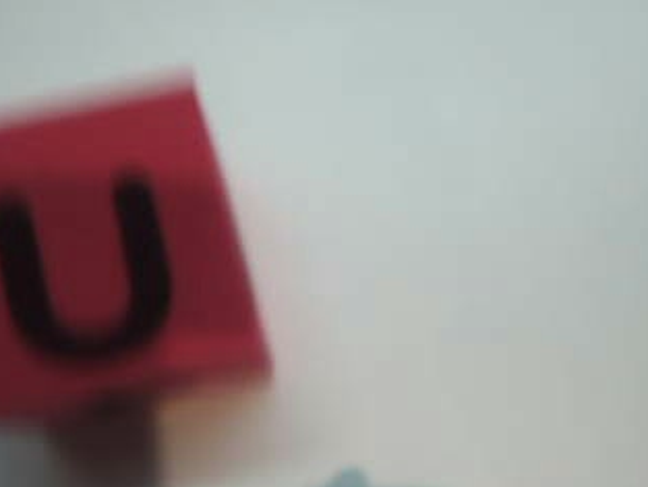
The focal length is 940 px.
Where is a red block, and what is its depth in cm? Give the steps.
Pixel: (75, 237)
Endpoints: (47, 111), (110, 396)
Size in pixels = √((110 - 47)² + (396 - 111)²) = 292 px
Physical size ≈ 4.8 cm
Distance = focal length · physical size / size in pixels = 940 · 4.8 / 292 = 15.5 cm
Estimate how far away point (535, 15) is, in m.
0.207
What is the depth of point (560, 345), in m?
0.195
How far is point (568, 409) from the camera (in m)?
0.192
